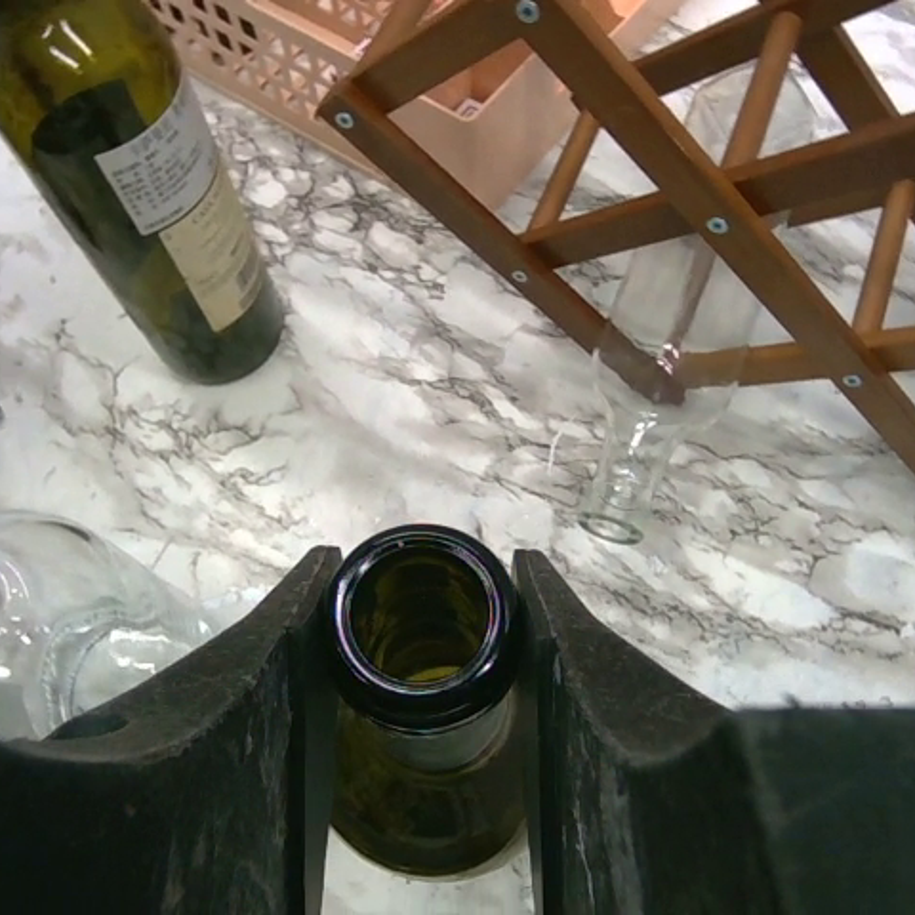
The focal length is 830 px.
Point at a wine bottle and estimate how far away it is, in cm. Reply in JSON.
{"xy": [86, 94], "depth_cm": 29.1}
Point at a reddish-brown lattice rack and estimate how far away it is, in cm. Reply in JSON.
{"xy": [906, 157], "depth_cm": 26.1}
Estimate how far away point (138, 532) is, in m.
0.431
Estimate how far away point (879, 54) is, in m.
0.546
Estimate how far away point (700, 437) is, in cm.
44.0
